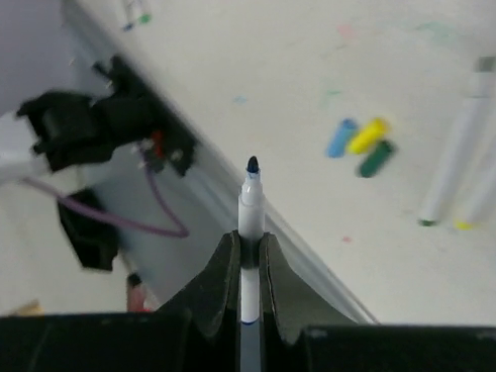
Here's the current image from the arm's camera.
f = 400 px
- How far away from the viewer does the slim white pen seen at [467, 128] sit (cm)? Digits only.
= 22
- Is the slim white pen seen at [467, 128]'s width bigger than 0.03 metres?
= Nope
